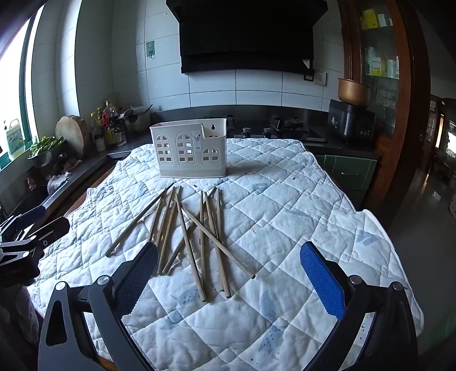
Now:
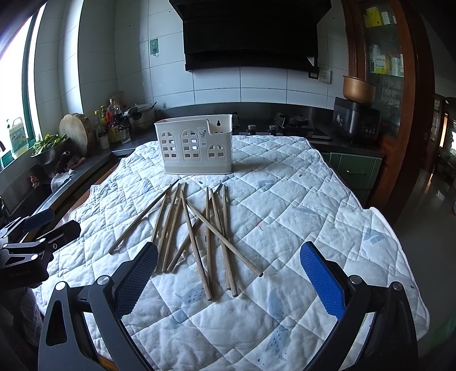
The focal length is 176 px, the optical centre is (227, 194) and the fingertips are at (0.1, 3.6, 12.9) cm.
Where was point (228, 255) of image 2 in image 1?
[221, 258]
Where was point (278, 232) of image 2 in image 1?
[270, 235]
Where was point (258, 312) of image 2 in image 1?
[251, 312]
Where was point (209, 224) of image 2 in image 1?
[203, 227]
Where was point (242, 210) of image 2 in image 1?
[236, 213]
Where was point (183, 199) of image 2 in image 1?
[178, 203]
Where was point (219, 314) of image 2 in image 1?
[213, 315]
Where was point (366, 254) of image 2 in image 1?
[359, 255]
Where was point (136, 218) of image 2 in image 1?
[132, 221]
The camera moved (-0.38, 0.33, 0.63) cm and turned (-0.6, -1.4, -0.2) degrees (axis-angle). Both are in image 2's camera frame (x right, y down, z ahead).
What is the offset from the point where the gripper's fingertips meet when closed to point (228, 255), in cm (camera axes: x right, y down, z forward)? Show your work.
In image 1: (221, 258)
Lens distortion: small
Corrected for the turn = (221, 258) rotated by (0.6, 1.4, 0.2) degrees = (225, 256)
Parallax in x = 225 - 228 = -3 px, too small to triangulate
Depth ≈ 23.5 cm
Right of the camera ≈ 0.1 cm
Down from the camera ≈ 8.5 cm
From the fingertips = (right, down, depth) - fingertips = (0.1, 8.5, 23.5) - (0.1, 3.6, 12.9) = (0.0, 4.9, 10.6) cm
Between the fingers? no
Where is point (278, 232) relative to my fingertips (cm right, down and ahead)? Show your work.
In image 1: (270, 235)
Lens distortion: small
Corrected for the turn = (270, 235) rotated by (0.6, 1.4, 0.2) degrees = (274, 233)
Parallax in x = 274 - 278 = -4 px, too small to triangulate
Depth ≈ 27.5 cm
Right of the camera ≈ 8.3 cm
Down from the camera ≈ 6.2 cm
From the fingertips = (right, down, depth) - fingertips = (8.3, 6.2, 27.5) - (0.1, 3.6, 12.9) = (8.2, 2.6, 14.6) cm
Between the fingers? no
